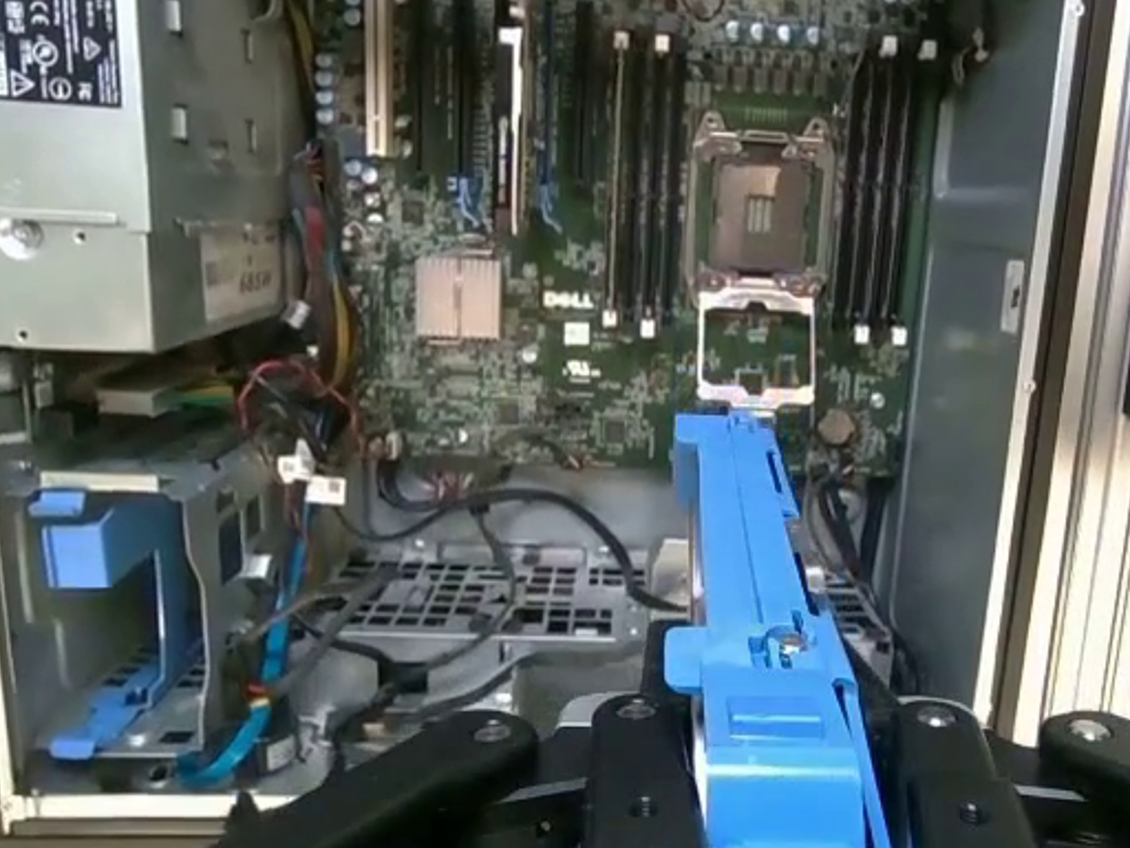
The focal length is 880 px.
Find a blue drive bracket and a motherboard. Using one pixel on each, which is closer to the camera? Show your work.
Blue drive bracket: at (789, 785), depth ≈ 9.6 cm
Motherboard: at (625, 133), depth ≈ 45.7 cm
Compare the depths: 9.6 < 45.7
Closer to the camera: blue drive bracket
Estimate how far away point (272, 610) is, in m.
0.414
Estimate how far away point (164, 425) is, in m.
0.402
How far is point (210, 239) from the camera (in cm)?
35.9
